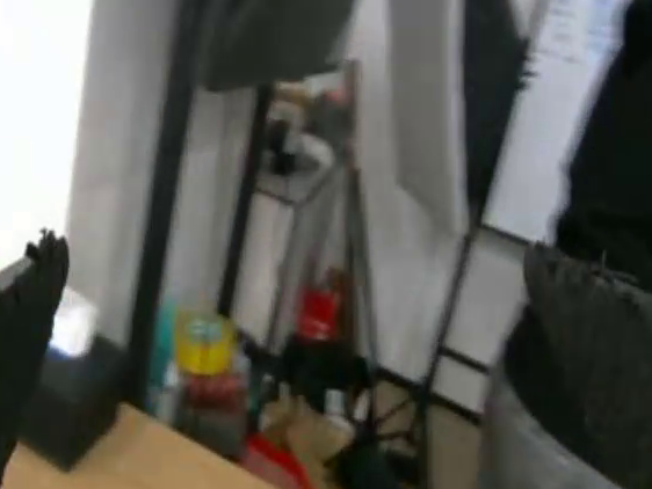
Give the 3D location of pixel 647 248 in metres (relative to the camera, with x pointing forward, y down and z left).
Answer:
(0.838, 0.005, -0.440)

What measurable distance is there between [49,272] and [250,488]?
0.733 m

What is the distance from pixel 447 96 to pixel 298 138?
801 mm

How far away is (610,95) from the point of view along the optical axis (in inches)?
36.09

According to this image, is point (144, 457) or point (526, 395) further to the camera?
point (526, 395)

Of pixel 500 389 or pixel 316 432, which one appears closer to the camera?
pixel 500 389

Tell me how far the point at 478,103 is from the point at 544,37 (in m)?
0.879

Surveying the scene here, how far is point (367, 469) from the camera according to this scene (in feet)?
7.095

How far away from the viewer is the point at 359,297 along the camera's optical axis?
114.15 inches

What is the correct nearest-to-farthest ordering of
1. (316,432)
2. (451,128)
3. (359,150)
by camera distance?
(451,128), (316,432), (359,150)

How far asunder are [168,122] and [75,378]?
1.094 feet

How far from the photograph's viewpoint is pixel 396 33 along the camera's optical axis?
6.007 ft

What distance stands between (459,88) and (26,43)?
44.68 inches

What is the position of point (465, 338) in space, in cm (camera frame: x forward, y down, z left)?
(311.4, 38.1, -72.8)

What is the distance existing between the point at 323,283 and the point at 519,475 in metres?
2.205

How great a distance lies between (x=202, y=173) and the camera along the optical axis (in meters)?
1.207

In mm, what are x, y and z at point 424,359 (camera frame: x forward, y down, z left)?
(3173, 477, -520)

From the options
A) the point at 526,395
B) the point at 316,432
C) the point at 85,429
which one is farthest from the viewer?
the point at 316,432

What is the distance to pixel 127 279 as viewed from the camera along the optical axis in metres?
1.044

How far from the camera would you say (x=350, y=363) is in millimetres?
2573

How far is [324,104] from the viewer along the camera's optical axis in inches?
99.01

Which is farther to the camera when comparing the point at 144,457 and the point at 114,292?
the point at 114,292

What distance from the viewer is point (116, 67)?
33.42 inches
